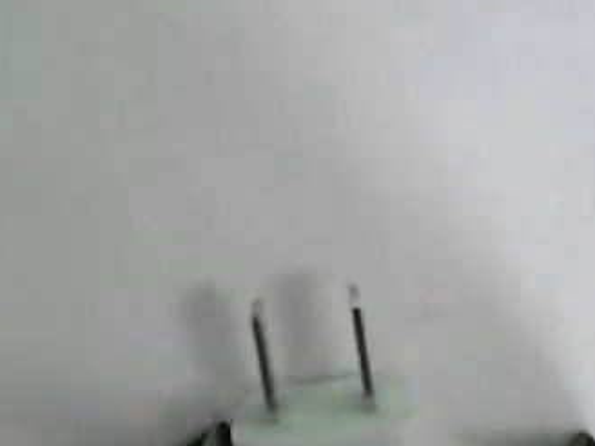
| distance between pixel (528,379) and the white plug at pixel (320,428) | 4 centimeters. |
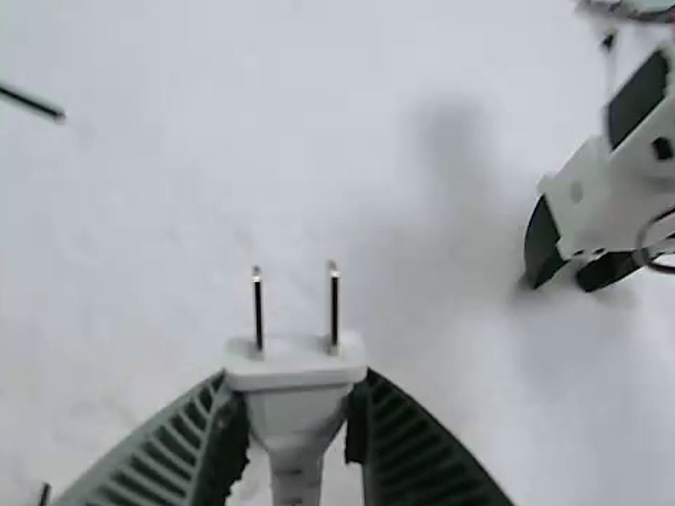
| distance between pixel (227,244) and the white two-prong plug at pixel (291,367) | 22 centimeters. |
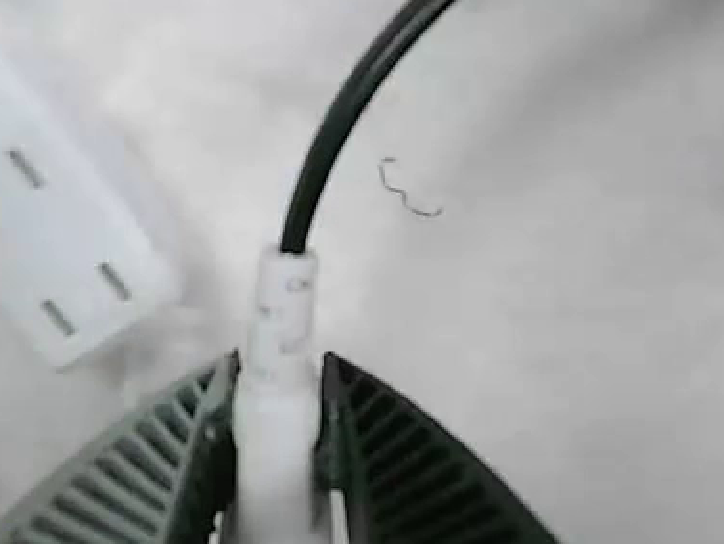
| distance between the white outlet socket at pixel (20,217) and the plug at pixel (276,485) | 8 centimeters. |
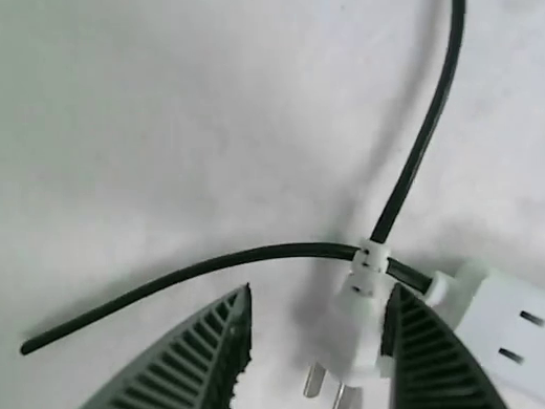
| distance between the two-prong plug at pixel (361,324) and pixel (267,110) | 7 centimeters. |
